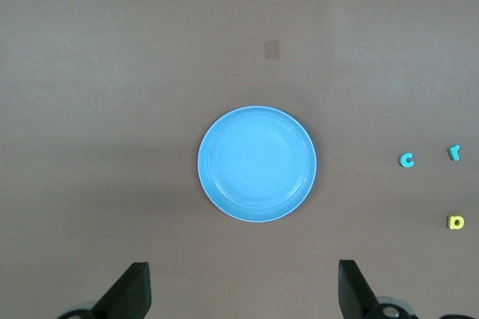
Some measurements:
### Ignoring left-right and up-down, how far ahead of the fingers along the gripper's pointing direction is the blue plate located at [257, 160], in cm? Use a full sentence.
Counting only the direction the gripper points, the blue plate is ahead of the jaw tips by 39.1 centimeters.

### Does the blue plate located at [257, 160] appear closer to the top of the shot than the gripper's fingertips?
Yes.

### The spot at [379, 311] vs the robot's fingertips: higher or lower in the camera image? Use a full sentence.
In the camera image, the spot at [379, 311] appears lower than the robot's fingertips.

